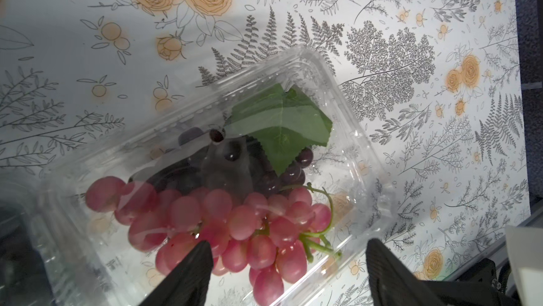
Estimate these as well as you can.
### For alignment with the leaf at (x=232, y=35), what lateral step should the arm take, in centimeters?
left by 4.8

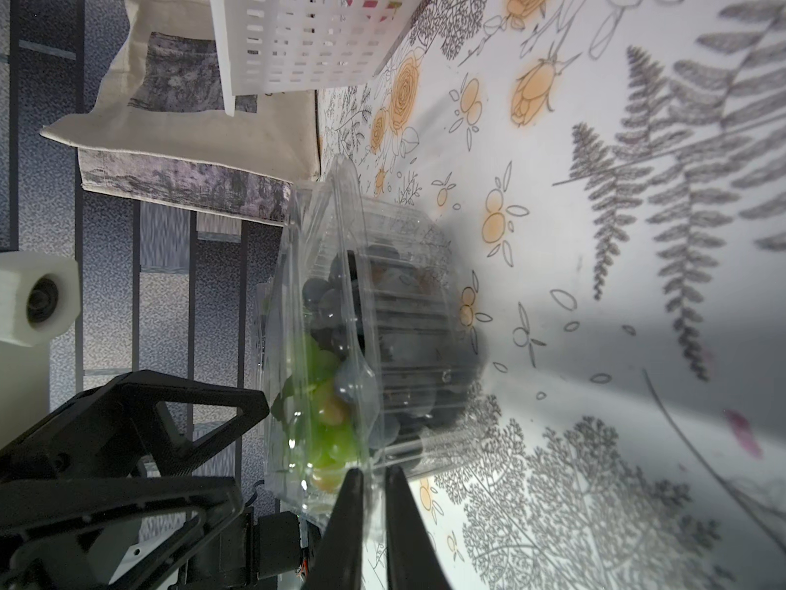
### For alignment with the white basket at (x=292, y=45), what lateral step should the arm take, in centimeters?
left by 4.7

